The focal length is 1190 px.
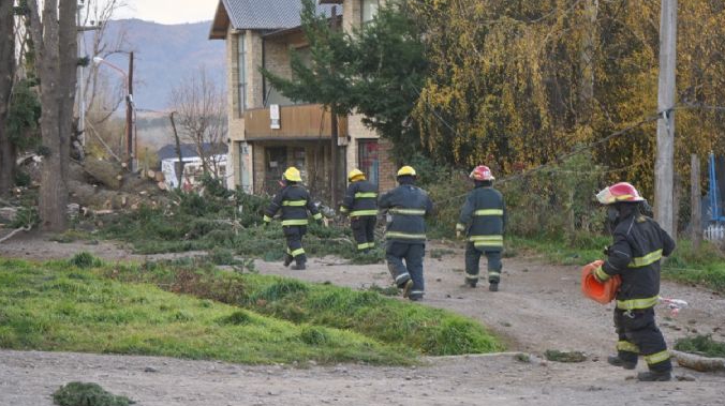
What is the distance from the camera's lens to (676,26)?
20438mm

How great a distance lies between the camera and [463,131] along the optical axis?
26.2 m

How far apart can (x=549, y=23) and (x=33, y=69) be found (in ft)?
70.3

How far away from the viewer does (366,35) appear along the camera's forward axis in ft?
90.7

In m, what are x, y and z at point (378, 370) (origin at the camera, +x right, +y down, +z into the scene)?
(0.15, 1.65, 11.77)

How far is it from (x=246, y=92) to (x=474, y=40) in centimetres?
2670

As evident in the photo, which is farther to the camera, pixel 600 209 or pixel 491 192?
pixel 600 209

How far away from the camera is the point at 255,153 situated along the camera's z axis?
5067 cm

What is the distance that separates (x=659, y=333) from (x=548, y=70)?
14100 mm

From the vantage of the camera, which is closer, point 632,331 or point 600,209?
point 632,331

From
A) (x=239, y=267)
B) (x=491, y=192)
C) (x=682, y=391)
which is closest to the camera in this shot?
(x=682, y=391)

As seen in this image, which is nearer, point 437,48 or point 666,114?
point 666,114

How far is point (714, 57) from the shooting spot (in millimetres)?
22503

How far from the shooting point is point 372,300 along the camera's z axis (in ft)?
48.8

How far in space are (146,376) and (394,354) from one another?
3076 millimetres

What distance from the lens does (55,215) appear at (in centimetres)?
2789

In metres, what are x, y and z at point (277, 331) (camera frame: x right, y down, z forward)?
(-0.94, 1.41, 13.07)

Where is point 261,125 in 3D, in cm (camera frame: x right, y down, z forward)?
(-402, -306, 4720)

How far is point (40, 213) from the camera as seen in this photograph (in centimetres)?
2807

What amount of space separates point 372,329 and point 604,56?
39.8 feet

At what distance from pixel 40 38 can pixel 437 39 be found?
29.6 ft

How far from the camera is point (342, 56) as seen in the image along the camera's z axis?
2816cm

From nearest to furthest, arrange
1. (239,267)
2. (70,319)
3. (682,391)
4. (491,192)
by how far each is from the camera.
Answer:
(682,391), (70,319), (491,192), (239,267)
